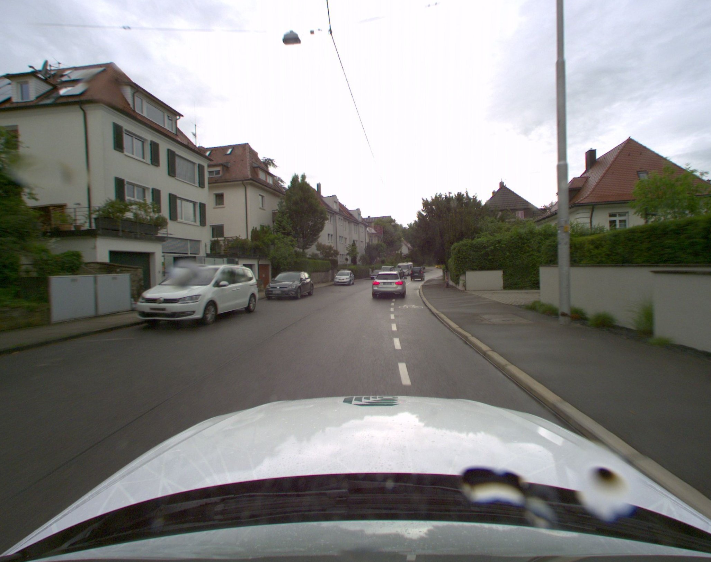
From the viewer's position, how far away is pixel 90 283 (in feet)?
34.1

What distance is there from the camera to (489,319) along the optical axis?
8821mm

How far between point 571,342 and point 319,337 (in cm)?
492

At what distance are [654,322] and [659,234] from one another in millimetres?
1979

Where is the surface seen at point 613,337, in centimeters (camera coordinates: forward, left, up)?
(611, -479, -103)

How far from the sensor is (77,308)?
9.94 meters

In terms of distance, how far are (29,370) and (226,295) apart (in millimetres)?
5419

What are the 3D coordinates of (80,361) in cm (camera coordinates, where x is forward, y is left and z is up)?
(557, 438, -126)

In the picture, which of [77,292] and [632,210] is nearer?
[77,292]

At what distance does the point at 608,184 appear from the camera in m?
23.4

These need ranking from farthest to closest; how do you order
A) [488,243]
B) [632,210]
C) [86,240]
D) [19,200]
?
[632,210], [488,243], [86,240], [19,200]

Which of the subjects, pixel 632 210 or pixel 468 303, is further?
pixel 632 210

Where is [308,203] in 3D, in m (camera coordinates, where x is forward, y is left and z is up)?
(34.21, 4.71, 7.87)

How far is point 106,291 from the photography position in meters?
10.9

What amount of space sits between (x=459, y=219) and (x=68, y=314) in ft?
83.9

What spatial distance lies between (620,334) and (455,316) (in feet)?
13.6

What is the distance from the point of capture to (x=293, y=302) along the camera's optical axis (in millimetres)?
15710

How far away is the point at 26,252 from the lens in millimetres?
9727

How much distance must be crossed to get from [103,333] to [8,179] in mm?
8524

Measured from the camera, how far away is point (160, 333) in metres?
8.32

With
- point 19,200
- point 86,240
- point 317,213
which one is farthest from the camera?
point 317,213

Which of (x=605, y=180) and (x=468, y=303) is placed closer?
(x=468, y=303)

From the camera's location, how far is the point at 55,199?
17.9 metres
